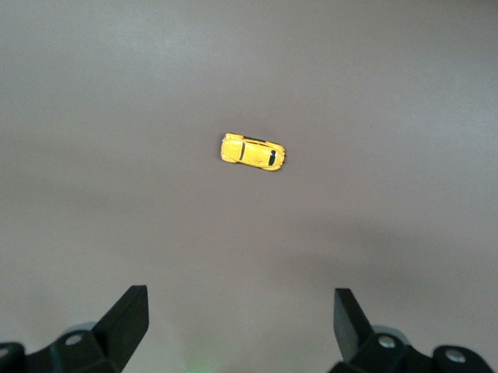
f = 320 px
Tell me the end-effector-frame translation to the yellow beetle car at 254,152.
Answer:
left by 0.2 centimetres, then up by 6.1 centimetres, then forward by 36.1 centimetres
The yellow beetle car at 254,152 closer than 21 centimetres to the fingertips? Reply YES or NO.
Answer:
NO
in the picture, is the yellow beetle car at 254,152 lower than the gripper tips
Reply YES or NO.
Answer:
NO
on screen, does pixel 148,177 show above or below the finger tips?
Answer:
above
